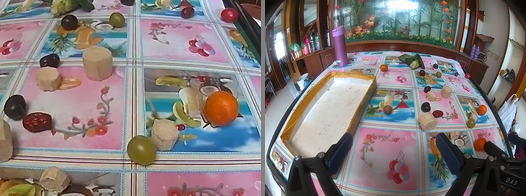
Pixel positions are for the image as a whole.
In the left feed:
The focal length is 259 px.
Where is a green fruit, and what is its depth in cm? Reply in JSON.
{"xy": [141, 149], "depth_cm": 21.4}
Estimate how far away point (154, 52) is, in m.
0.342
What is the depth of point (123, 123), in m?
0.256
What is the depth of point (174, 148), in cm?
23.7
